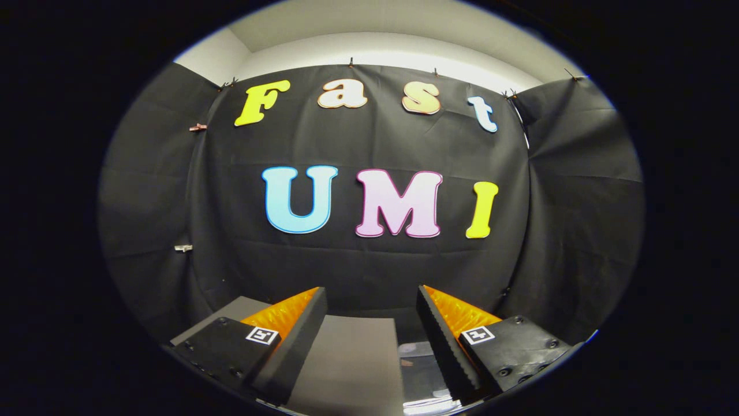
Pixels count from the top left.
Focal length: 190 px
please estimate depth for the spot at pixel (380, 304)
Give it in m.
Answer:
0.745 m
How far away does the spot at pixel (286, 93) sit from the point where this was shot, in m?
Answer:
0.631 m
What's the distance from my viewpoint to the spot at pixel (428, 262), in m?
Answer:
0.757 m
